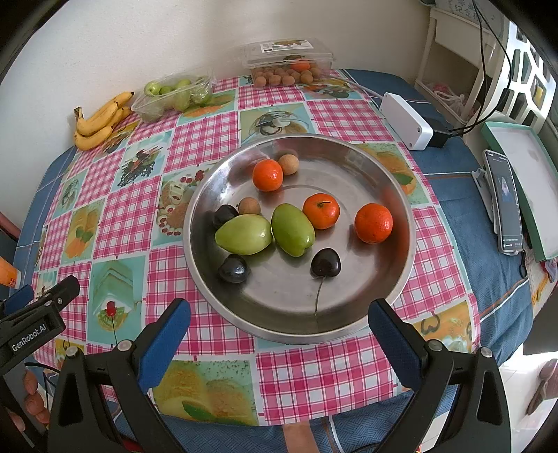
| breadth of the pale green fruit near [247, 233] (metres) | 0.053 |
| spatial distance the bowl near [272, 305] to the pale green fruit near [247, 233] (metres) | 0.071 |
